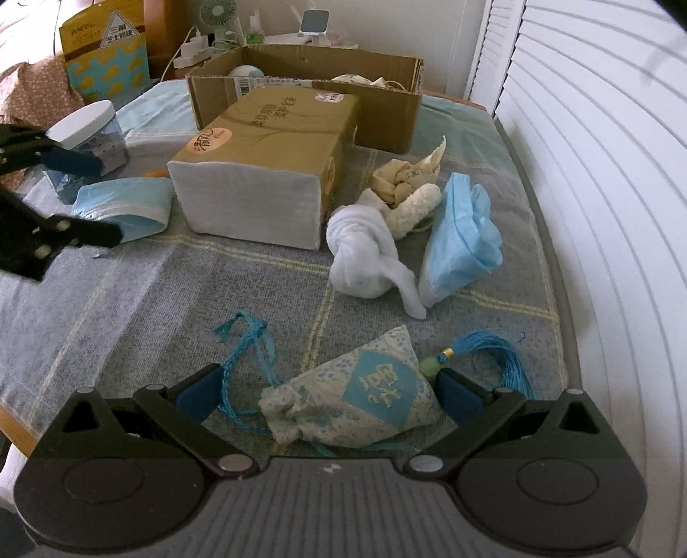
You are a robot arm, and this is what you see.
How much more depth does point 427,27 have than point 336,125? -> 51.3 centimeters
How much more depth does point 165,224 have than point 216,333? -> 4.2 centimeters
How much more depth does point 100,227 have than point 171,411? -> 8.0 centimeters
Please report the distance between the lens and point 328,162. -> 16.8 centimeters
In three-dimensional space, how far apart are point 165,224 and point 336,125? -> 13.6 centimeters
